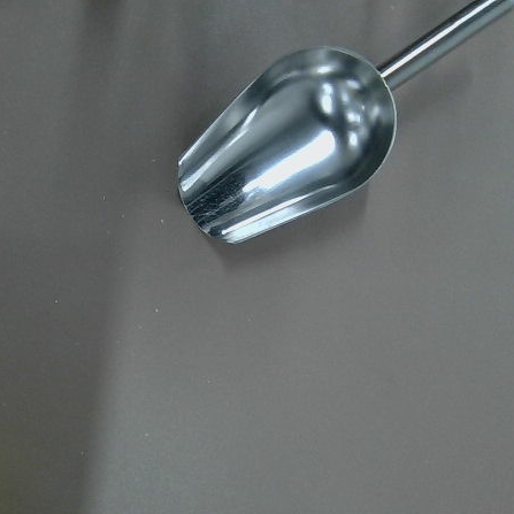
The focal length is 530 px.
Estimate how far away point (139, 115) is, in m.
0.375
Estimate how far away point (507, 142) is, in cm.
37.9
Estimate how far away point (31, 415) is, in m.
0.368
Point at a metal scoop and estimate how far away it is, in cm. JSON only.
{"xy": [307, 133], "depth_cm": 35.2}
